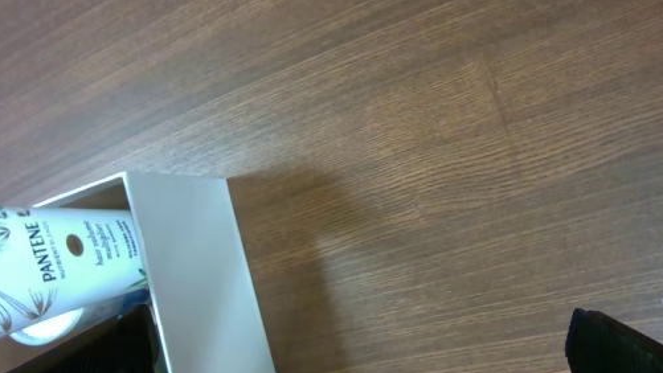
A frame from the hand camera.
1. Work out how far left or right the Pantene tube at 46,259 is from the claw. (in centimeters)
15.7 left
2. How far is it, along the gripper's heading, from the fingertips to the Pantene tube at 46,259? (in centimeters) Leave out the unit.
9.5
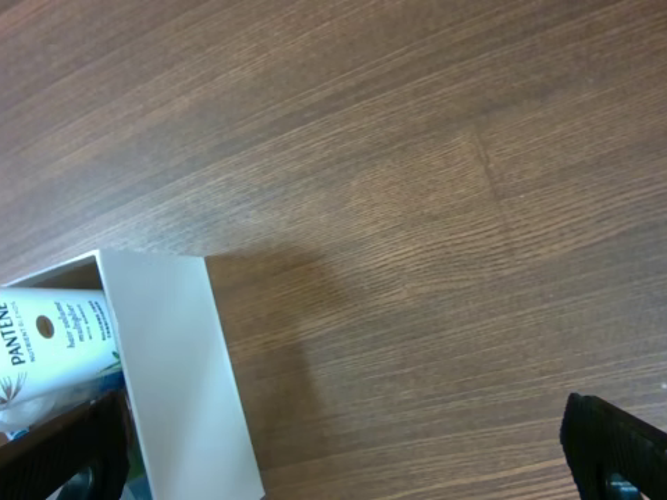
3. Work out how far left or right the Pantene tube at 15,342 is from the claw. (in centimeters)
15.7 left
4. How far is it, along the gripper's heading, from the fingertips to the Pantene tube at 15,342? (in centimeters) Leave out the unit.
9.5
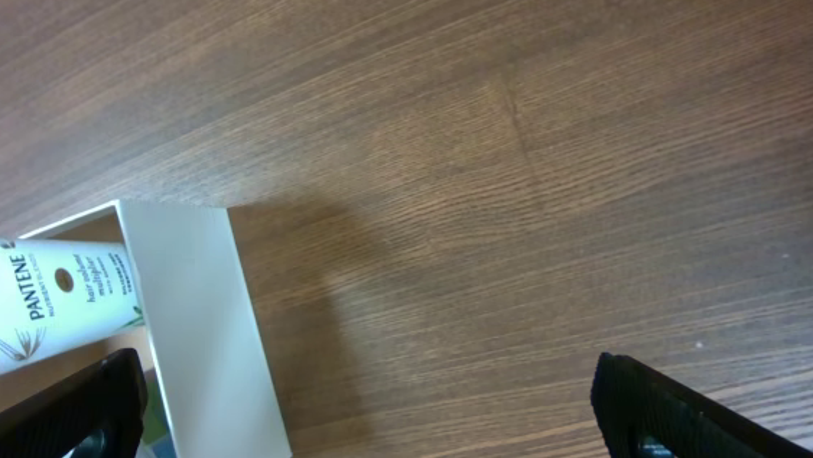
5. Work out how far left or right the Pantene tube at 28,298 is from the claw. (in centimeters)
15.7 left
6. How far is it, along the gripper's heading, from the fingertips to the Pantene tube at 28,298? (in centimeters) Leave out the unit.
9.7
